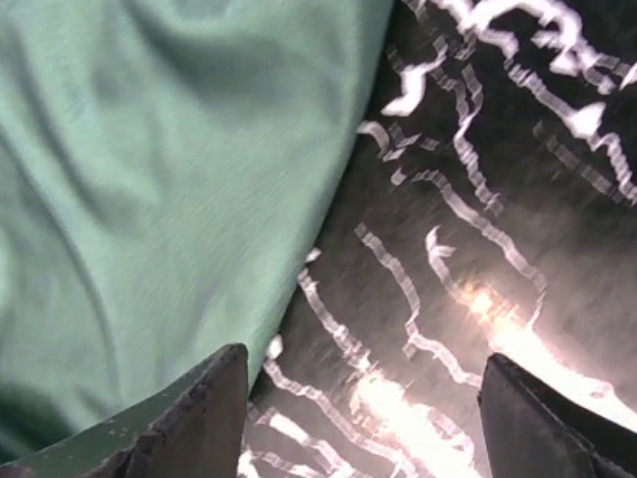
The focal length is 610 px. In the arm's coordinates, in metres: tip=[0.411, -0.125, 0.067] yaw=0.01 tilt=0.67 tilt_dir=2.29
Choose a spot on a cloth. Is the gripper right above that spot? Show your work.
Cloth: pixel (101, 211)
Going straight down, the gripper lands at: (438, 286)
Gap right in the picture ~ -0.150 m
Gap up in the picture ~ 0.008 m
Picture right, in the arm's axes = (cos(yaw), sin(yaw)) = (cos(0.01), sin(0.01)) = (1.000, 0.010)
Picture up, in the arm's axes = (-sin(yaw), cos(yaw)) = (-0.010, 1.000)
Move = gap right * picture right + gap up * picture up = -0.150 * (1.000, 0.010) + 0.008 * (-0.010, 1.000) = (-0.150, 0.007) m
Target = tip + move = (0.411, -0.125) + (-0.150, 0.007) = (0.261, -0.118) m
Distance to move = sqrt((-0.150)**2 + 0.007**2) = 0.150 m
Lined up (within 0.02 m)? 0.150 >= 0.02, so no
